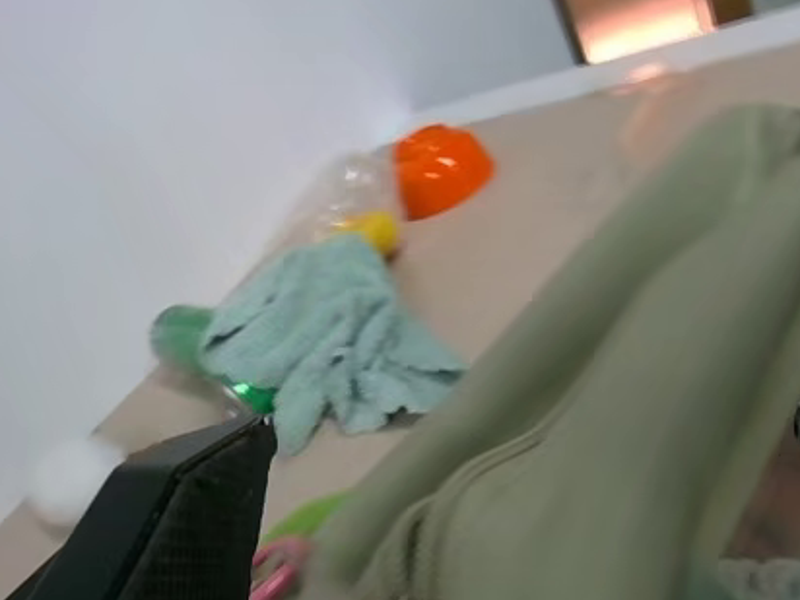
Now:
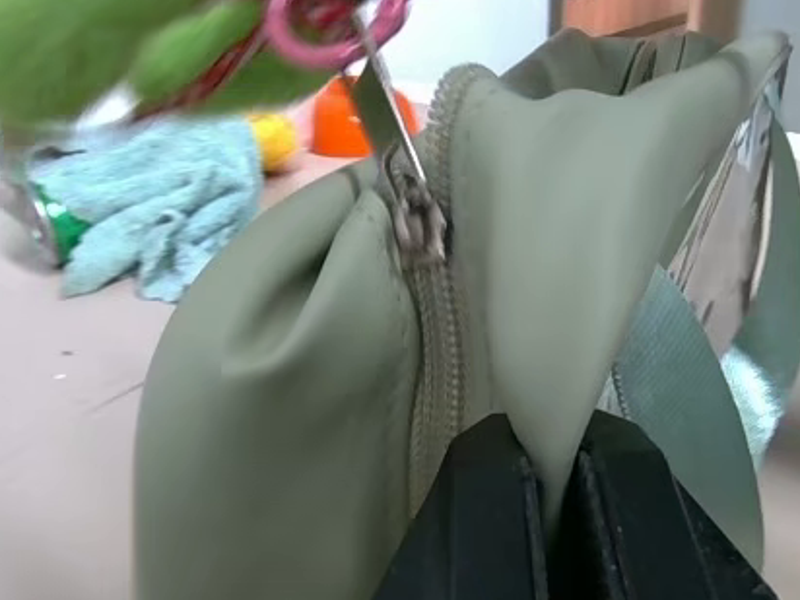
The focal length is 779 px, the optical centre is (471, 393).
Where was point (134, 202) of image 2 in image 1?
[304, 354]
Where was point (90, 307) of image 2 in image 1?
[309, 461]
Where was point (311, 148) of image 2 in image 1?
[409, 218]
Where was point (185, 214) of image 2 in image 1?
[350, 346]
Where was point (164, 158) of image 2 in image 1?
[309, 303]
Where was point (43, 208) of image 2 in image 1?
[232, 391]
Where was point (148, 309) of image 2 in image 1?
[359, 443]
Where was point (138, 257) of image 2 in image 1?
[328, 400]
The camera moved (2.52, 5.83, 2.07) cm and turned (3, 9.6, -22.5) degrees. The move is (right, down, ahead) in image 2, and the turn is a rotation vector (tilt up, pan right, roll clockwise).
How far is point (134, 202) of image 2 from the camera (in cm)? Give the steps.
In image 1: (304, 354)
Lens distortion: small
With the camera's turn undone = (304, 354) rotated by (-3, -9.6, 22.5) degrees = (187, 303)
Shift in y = 303 - 202 = 101 px
Pixels from centre = 303 - 393 = -90 px
Depth = (focal length × move down - pixels from centre × move ahead) / shift = (779 × 5.83 - (-90) × 2.07) / 101 = (4541.57 - (-186.3)) / 101 = 4727.87 / 101 = 46.8 cm
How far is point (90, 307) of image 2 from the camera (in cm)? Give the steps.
In image 1: (309, 461)
Lens distortion: small
With the camera's turn undone = (309, 461) rotated by (-3, -9.6, 22.5) degrees = (146, 409)
Shift in y = 409 - 307 = 102 px
Pixels from centre = 409 - 393 = 16 px
Depth = (focal length × move down - pixels from centre × move ahead) / shift = (779 × 5.83 - 16 × 2.07) / 102 = (4541.57 - 33.12) / 102 = 4508.45 / 102 = 44.2 cm
